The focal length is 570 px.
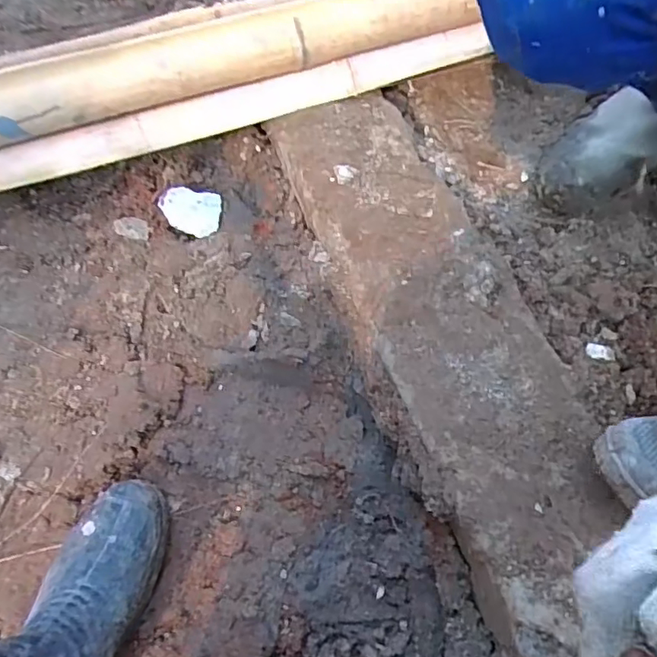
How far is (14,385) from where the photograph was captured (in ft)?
2.110

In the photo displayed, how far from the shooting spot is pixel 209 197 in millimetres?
729

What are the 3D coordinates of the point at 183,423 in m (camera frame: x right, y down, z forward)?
(-0.155, 0.101, 0.612)

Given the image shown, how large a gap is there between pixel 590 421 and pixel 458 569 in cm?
17.3

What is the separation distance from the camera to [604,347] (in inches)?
21.13

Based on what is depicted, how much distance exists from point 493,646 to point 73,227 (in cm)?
68.0

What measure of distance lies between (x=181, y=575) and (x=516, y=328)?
0.396 m

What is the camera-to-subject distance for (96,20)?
0.945m

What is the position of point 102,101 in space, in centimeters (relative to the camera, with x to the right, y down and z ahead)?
(-24.4, -24.5, 62.0)

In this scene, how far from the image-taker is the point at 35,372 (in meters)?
0.650

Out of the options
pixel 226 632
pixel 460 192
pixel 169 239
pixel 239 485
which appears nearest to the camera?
pixel 226 632

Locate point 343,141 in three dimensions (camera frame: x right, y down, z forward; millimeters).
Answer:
(17, -215, 659)

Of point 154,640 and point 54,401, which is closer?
point 154,640

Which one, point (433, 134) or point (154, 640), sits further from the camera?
point (433, 134)

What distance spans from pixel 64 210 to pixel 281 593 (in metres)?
0.563

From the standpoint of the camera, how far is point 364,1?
24.94 inches

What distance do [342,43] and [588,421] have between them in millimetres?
481

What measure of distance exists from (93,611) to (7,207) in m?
0.571

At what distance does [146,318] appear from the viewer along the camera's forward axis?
68.6 cm

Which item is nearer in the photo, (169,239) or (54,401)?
(54,401)

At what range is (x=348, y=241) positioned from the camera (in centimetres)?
58.7

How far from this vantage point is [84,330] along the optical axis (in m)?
0.671

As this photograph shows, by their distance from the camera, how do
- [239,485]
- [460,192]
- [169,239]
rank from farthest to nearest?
[169,239] > [460,192] > [239,485]
